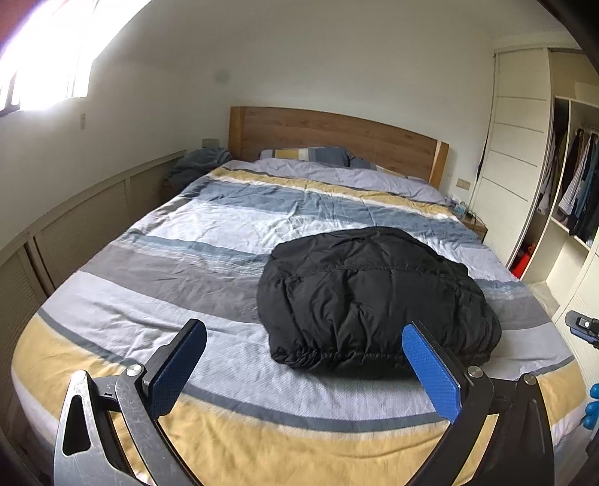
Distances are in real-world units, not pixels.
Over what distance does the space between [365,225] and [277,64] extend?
1.562 meters

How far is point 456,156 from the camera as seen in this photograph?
1689 mm

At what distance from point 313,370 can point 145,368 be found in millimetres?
359

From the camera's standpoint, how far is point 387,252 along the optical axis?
45.9 centimetres

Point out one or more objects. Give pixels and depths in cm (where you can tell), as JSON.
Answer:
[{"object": "folded black puffy quilted jacket", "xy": [374, 299], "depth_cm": 37.3}, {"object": "bright window", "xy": [45, 67]}, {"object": "low panelled ledge", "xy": [75, 232]}, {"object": "open white wardrobe", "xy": [577, 187]}]

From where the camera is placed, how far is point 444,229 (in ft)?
3.620

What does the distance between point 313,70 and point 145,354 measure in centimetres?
203.2

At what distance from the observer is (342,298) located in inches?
14.95

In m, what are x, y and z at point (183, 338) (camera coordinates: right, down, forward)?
(-0.052, 0.036, 0.086)

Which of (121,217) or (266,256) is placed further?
(121,217)

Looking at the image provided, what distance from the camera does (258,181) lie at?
1307mm

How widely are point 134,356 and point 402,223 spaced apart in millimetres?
1140

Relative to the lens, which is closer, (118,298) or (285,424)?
(285,424)

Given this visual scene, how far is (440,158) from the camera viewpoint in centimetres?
166.2

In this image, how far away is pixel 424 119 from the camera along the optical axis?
1.543 m

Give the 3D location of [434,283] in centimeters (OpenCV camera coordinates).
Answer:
(25.9, 5.4, 40.3)

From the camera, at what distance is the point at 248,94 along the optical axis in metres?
1.528

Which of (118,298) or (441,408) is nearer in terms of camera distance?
(441,408)
